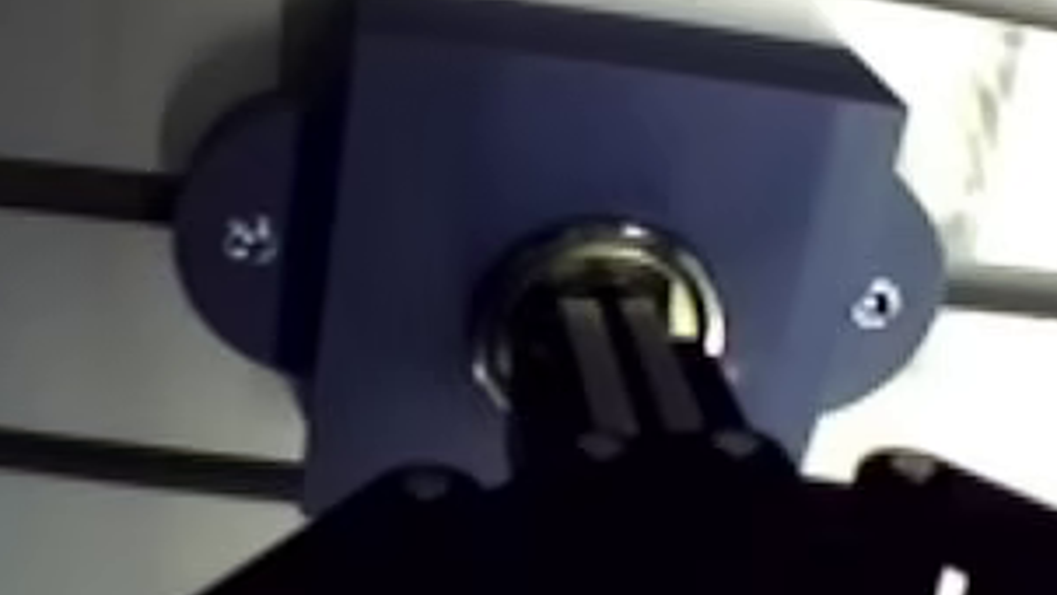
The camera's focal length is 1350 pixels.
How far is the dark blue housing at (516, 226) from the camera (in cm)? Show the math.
True span ~ 10.4 cm
Opposite edges: (178, 266), (904, 182)
Span in the image = sqrt((904 - 178)**2 + (266 - 182)**2) = 731 px
Depth = focal length * true span / span in the image = 1350 * 10.4 / 731 = 19.2 cm
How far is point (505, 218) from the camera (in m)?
0.177
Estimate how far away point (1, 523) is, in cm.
22.9
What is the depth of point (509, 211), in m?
0.176
